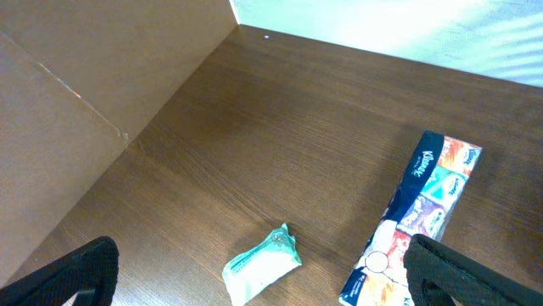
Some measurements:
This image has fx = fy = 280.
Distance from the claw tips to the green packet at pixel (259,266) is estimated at 30.1 cm.
